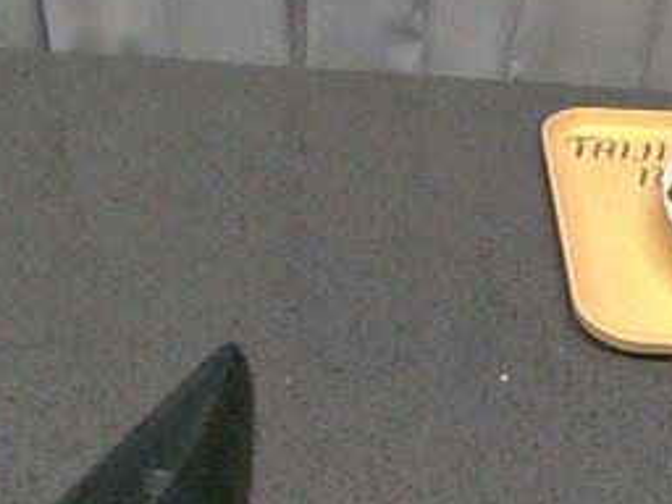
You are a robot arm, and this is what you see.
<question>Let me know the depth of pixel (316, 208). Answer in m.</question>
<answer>~0.609 m.</answer>
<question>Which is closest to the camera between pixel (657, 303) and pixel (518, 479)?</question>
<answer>Pixel (518, 479).</answer>
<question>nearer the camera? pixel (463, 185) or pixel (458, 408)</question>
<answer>Pixel (458, 408).</answer>
